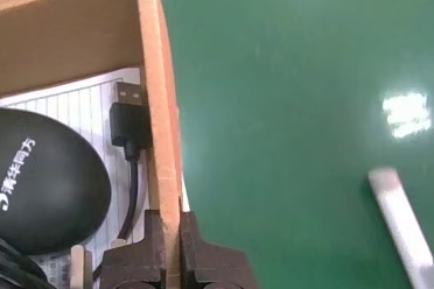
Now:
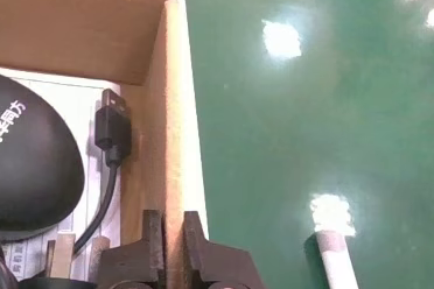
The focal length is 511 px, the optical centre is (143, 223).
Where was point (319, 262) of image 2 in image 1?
[373, 202]
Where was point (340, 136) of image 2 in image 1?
[381, 69]
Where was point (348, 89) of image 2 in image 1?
[384, 16]
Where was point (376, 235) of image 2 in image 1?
[431, 162]
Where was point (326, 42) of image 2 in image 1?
out of view
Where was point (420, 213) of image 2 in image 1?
out of view
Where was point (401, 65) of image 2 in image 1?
out of view
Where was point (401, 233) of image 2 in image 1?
out of view
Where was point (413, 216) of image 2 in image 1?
out of view
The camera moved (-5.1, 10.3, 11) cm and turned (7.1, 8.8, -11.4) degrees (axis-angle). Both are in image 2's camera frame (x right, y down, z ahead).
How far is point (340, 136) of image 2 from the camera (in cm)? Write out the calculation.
In image 1: (381, 69)
Lens distortion: small
With the camera's turn undone = (381, 69) rotated by (-7.1, -8.8, 11.4) degrees = (305, 181)
Shift in y = 181 − 136 = 45 px
Pixels from centre = 181 − 223 = -42 px
Depth = (focal length × move down − pixels from centre × move ahead) ÷ shift = (511 × 10.3 − (-42) × 11) ÷ 45 = (5263.3 − (-462)) ÷ 45 = 5725.3 ÷ 45 = 127.2 cm
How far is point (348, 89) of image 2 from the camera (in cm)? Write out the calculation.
In image 1: (384, 16)
Lens distortion: small
With the camera's turn undone = (384, 16) rotated by (-7.1, -8.8, 11.4) degrees = (314, 135)
Shift in y = 135 − 89 = 46 px
Pixels from centre = 135 − 223 = -88 px
Depth = (focal length × move down − pixels from centre × move ahead) ÷ shift = (511 × 10.3 − (-88) × 11) ÷ 46 = (5263.3 − (-968)) ÷ 46 = 6231.3 ÷ 46 = 135.5 cm
